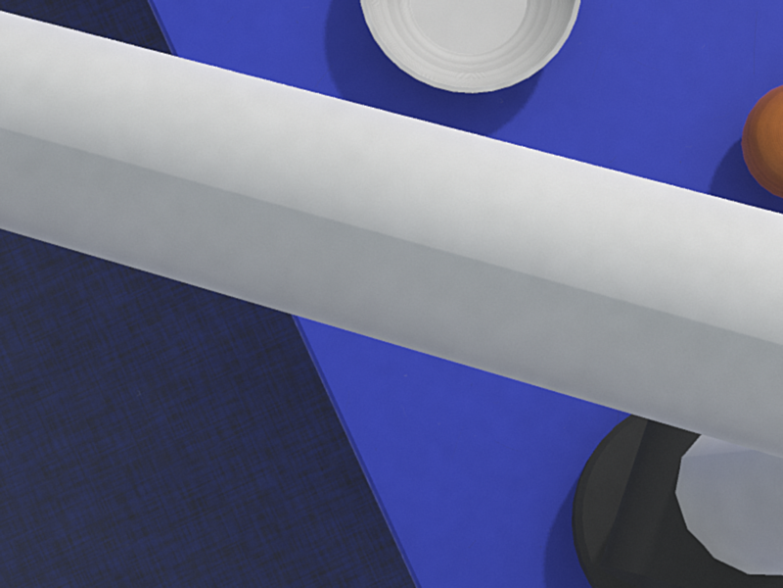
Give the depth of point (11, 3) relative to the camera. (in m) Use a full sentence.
The range from the camera to point (11, 3) is 2.69 m.

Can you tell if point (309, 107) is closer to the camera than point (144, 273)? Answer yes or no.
Yes.

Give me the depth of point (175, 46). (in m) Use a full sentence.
From the look of it, point (175, 46) is 1.71 m from the camera.

